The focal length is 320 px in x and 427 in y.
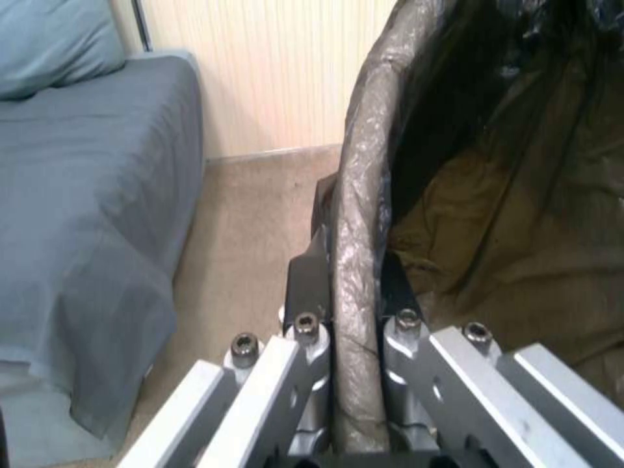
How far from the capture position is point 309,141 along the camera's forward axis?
1.109 meters

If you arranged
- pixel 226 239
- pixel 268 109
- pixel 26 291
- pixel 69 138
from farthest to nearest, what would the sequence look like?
1. pixel 268 109
2. pixel 226 239
3. pixel 69 138
4. pixel 26 291

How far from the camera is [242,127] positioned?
105.8cm

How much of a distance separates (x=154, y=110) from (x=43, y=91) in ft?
1.013

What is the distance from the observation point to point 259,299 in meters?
0.698

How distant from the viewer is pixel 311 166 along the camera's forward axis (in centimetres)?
105.5

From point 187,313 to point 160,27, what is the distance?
0.629 meters

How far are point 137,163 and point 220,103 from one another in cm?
56.4

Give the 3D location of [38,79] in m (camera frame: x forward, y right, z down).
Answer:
(0.677, -0.600, -0.257)

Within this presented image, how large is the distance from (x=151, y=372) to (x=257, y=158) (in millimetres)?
654

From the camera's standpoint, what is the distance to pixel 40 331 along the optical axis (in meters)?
0.301

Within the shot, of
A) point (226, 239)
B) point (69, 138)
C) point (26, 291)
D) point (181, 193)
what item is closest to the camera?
point (26, 291)

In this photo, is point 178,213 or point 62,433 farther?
point 178,213

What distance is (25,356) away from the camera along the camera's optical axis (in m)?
0.298

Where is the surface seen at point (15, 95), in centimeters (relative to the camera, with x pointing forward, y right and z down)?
(66.8, -64.0, -22.8)

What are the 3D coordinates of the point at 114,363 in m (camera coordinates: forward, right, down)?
(0.381, -0.243, 0.115)

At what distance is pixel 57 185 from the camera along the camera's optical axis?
42.2cm

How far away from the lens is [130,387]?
1.375 feet

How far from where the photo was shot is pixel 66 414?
41.6 cm

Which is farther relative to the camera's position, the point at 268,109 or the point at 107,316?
the point at 268,109

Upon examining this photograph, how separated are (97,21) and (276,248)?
581 millimetres

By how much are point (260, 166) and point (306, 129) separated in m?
0.184

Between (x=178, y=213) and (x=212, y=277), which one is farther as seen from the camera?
(x=212, y=277)
